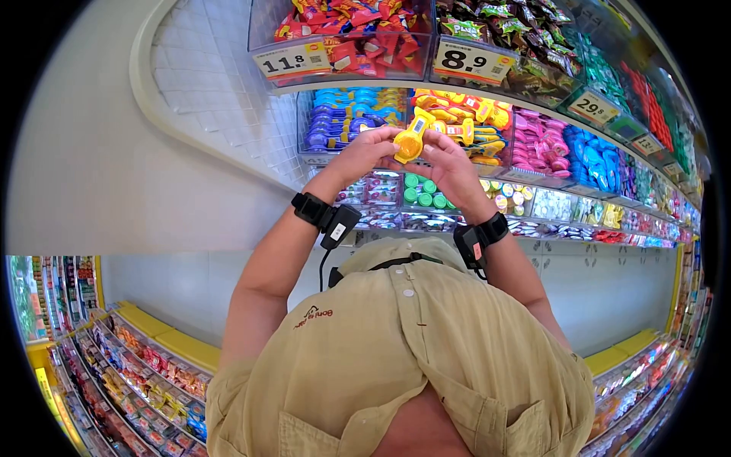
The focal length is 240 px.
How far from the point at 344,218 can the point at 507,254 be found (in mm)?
250

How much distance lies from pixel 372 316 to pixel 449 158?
24.2 centimetres

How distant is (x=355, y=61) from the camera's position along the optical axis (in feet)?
0.776

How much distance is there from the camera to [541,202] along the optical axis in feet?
2.048

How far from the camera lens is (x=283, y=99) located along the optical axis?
36.4 cm

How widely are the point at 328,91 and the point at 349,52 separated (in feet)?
0.861

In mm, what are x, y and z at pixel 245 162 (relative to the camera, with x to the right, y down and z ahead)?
(-151, -94, 265)

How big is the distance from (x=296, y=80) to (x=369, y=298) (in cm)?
29.6

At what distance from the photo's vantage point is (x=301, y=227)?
0.313 metres

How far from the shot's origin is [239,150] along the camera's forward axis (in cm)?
25.7

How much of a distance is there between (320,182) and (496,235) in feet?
0.867

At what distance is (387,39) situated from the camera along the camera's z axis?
205 mm

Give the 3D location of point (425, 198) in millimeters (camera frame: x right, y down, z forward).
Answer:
(179, -104, 651)

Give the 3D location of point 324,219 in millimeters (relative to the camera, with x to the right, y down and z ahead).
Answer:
(-54, -22, 333)

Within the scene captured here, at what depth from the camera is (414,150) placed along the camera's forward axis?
1.126 feet

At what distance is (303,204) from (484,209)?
25.7 centimetres

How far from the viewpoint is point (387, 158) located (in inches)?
14.44

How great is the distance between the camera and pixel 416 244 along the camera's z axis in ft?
1.446
